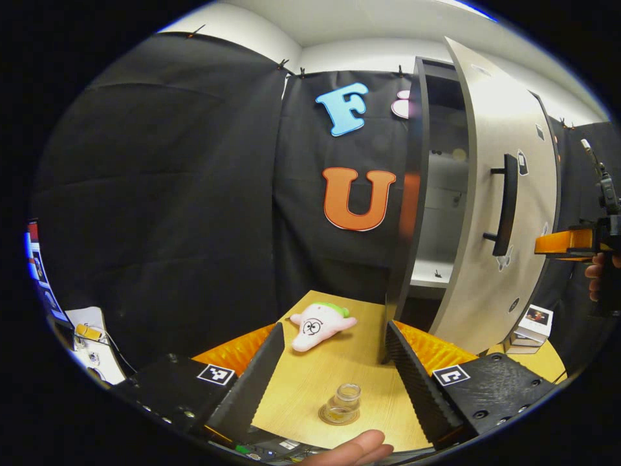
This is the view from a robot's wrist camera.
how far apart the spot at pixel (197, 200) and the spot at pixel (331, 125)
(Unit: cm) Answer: Best guess: 67.2 cm.
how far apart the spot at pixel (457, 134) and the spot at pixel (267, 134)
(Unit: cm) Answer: Best guess: 76.4 cm.
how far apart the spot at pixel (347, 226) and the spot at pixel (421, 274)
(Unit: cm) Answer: Best guess: 47.9 cm.
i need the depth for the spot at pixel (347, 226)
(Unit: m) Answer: I'd estimate 0.842 m.
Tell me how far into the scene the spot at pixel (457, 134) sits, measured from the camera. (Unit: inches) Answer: Estimated at 18.7 in.
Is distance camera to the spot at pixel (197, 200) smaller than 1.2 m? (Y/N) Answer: Y.
